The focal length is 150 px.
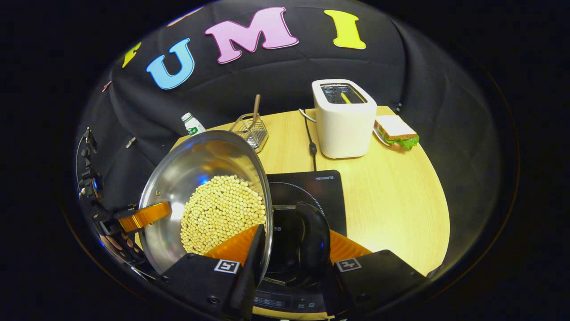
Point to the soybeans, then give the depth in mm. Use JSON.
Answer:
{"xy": [220, 214], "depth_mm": 179}

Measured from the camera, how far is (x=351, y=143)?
29.1 cm

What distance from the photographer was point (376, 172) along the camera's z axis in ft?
0.96

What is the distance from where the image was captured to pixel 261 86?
0.57 m

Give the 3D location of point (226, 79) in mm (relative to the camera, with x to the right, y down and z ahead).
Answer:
(-285, -462, 525)

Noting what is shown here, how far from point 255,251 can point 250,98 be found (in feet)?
2.35

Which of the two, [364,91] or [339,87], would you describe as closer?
[364,91]

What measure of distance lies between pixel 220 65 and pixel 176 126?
0.51 meters

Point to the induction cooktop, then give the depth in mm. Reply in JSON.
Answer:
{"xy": [311, 189], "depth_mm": 262}

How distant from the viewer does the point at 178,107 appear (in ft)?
1.93

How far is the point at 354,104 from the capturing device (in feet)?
0.74

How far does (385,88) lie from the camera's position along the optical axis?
510 millimetres

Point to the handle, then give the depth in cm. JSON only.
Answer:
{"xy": [311, 240], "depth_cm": 9.5}

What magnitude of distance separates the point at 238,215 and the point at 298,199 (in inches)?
4.68

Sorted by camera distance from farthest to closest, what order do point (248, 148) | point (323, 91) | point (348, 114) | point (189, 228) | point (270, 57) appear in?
point (270, 57) → point (323, 91) → point (348, 114) → point (189, 228) → point (248, 148)

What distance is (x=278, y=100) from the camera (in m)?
0.64

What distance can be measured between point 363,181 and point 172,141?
1069mm

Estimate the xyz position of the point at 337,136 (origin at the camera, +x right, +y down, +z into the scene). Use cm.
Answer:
(10.9, -6.6, 28.2)

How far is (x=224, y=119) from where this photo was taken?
0.72 meters

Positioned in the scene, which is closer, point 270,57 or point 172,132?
point 270,57

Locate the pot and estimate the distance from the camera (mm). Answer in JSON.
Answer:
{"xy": [196, 169], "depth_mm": 216}
